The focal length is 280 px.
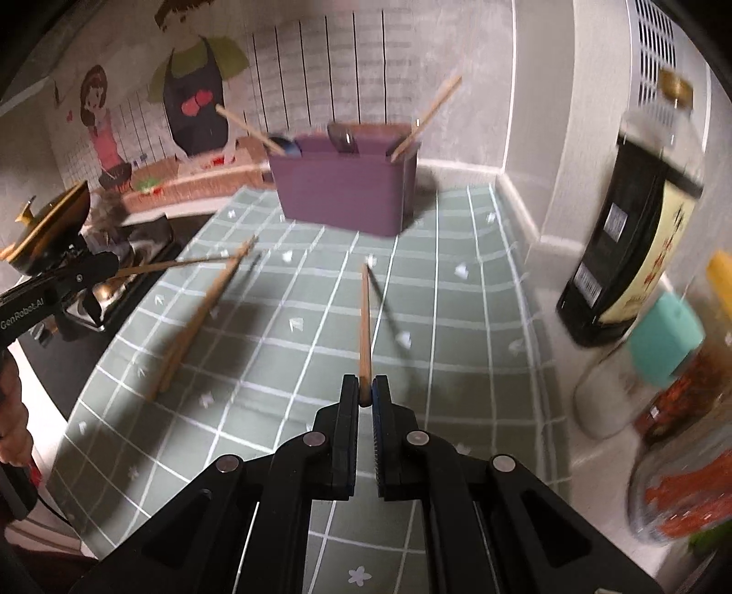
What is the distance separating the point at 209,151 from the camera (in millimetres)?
421

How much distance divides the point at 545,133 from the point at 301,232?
320mm

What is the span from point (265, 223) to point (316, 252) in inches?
5.09

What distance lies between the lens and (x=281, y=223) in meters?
0.381

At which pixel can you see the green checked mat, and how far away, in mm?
(458, 320), 243 mm

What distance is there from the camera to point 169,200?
0.504m

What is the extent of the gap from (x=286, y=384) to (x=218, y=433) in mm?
69

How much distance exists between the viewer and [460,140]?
34.8cm

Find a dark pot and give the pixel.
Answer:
(51, 229)

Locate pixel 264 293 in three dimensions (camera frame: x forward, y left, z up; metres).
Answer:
(0.283, 0.105, 0.018)

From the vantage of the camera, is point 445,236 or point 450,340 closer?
point 450,340

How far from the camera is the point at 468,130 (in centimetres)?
33.3

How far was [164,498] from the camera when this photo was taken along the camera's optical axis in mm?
138

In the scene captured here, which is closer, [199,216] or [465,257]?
[465,257]

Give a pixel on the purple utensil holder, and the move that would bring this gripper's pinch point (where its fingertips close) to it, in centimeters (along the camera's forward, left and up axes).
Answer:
[343,192], offset (18.0, 2.6, 17.5)

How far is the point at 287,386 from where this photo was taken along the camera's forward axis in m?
0.208

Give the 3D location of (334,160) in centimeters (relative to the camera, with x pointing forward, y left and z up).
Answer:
(27.9, 3.4, 16.7)

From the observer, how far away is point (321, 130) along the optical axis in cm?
37.8

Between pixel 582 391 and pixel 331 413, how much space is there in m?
0.204

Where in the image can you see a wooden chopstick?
(174, 264)

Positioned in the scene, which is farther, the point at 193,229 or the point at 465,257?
the point at 193,229

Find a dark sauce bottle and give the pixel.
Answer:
(632,247)
